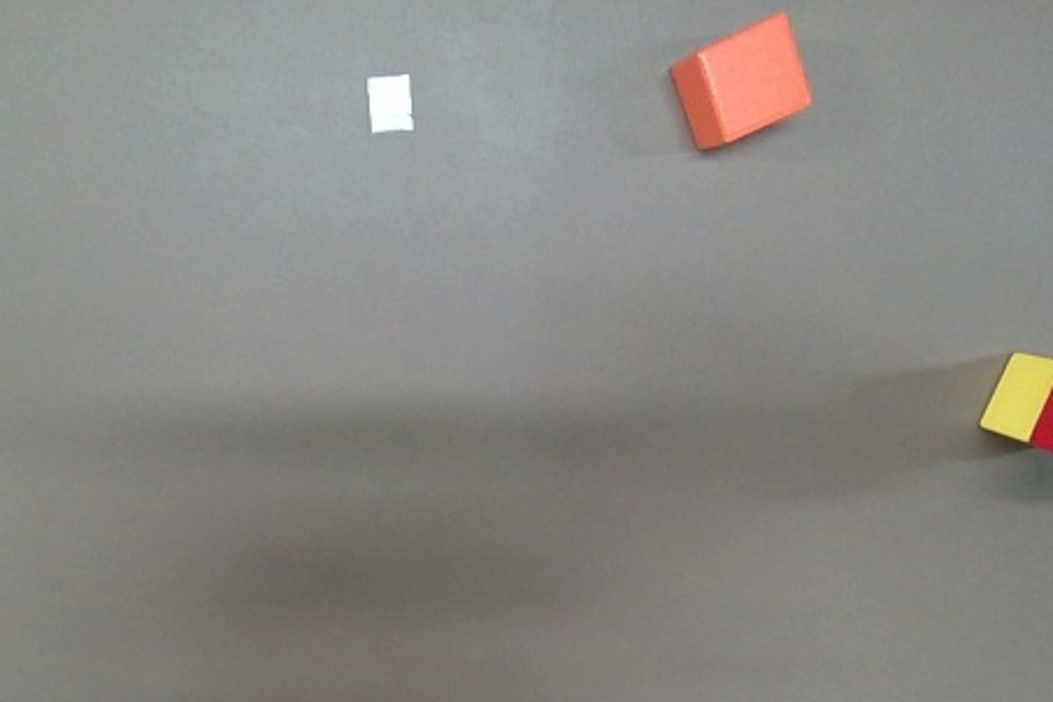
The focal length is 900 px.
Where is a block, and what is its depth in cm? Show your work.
Location: (742, 82)
Opposite edges: (723, 37), (762, 126)
Size in pixels = sqrt((762 - 723)^2 + (126 - 37)^2) = 97 px
True size: about 5.1 cm
Distance from the camera = focal length * true size / size in pixels = 900 * 5.1 / 97 = 47.3 cm
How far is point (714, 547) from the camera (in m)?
0.59
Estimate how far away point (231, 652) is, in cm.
61.3
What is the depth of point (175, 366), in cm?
55.6
